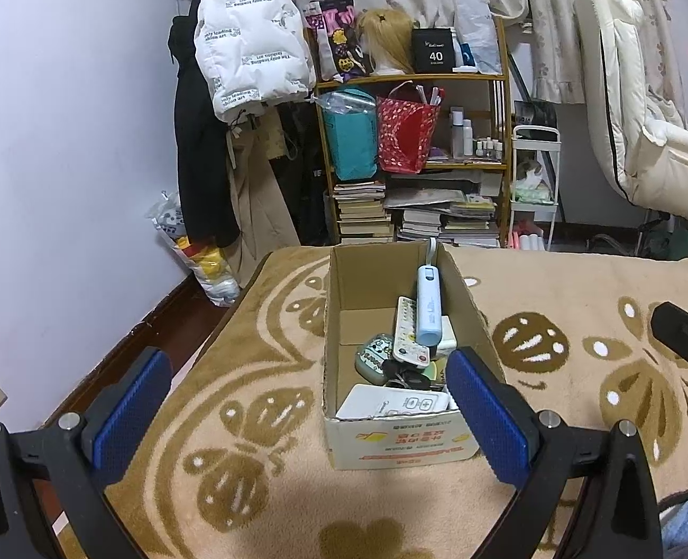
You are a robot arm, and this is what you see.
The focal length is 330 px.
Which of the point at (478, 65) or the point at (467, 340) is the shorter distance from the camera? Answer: point at (467, 340)
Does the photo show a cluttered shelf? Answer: yep
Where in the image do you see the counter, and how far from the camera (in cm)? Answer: not in this picture
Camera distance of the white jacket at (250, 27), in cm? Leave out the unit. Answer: 67.8
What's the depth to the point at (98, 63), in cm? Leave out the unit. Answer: 68.3
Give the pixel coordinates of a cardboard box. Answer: (398, 442)
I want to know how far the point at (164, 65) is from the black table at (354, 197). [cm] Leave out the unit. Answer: no black table visible
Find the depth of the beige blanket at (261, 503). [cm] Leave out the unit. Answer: 25.6
